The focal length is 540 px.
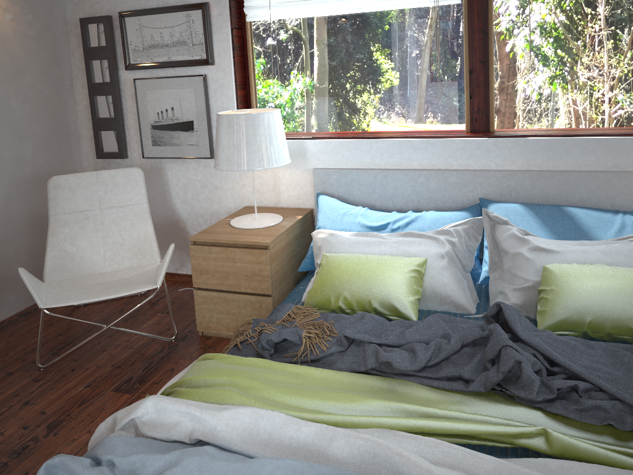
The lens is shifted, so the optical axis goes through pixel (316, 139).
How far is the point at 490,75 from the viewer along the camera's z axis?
2.78m

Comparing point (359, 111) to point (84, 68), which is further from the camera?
point (84, 68)

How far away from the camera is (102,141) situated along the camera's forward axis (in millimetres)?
3490

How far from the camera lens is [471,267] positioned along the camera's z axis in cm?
236

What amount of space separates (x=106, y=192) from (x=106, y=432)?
1.69 metres

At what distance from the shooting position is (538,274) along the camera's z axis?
208cm

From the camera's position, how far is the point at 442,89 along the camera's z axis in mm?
2892

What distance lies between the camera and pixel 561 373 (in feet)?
4.97

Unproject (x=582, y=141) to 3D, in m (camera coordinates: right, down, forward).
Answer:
(1.27, 0.01, 2.57)

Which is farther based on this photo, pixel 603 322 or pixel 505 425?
pixel 603 322

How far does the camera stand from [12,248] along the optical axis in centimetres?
309

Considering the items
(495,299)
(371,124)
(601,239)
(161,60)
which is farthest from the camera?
(161,60)

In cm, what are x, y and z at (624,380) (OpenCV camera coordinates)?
(81, 63, 141)

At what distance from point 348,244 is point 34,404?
1455mm

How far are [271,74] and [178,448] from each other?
217 cm

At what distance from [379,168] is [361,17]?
2.76 ft

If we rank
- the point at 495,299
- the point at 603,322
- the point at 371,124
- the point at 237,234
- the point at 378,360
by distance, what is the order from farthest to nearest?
the point at 371,124 → the point at 237,234 → the point at 495,299 → the point at 603,322 → the point at 378,360

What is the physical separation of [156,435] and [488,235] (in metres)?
1.51

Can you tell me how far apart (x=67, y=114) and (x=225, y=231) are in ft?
5.00

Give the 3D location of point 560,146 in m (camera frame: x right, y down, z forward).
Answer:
(1.18, 0.03, 2.60)

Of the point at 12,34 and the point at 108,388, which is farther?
the point at 12,34

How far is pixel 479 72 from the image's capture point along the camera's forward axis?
2.81m

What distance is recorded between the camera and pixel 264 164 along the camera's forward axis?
2.65m
